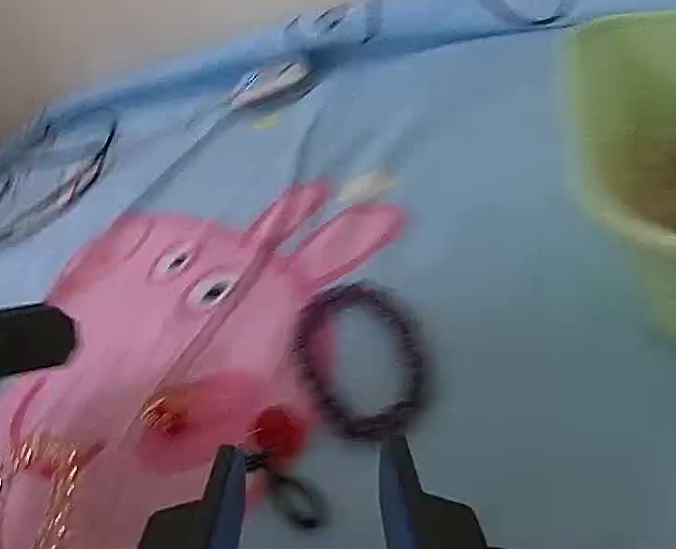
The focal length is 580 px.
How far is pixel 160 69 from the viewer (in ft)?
1.78

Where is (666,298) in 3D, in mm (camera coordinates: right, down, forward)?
(83, 5, 130)

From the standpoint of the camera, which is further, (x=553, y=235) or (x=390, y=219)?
(x=390, y=219)

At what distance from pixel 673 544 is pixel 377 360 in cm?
10.9

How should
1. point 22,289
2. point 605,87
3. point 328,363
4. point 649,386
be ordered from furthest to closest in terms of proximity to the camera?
1. point 22,289
2. point 605,87
3. point 328,363
4. point 649,386

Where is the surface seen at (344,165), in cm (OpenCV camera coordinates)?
(0.4, -5.8, 30.1)

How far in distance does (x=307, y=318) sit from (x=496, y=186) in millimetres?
99

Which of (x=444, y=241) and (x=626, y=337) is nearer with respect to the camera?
(x=626, y=337)

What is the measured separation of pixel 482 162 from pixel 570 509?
172 mm

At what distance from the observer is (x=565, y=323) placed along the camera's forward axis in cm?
17.1

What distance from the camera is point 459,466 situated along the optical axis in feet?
0.48

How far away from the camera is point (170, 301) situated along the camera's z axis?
25.8cm

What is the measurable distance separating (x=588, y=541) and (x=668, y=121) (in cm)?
19.3

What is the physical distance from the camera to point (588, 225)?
0.20 m

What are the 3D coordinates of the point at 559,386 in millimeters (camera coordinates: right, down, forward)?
(63, 31, 154)

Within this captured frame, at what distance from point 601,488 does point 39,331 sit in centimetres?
16.4

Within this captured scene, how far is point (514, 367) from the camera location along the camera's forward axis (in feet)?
0.54

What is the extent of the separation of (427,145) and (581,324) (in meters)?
0.15

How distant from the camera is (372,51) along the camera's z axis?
42.6 cm

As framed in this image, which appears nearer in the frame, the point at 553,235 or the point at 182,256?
the point at 553,235

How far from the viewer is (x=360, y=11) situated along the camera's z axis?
415mm

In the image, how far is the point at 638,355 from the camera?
15.1cm

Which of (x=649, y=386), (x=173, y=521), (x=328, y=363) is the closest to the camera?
(x=173, y=521)
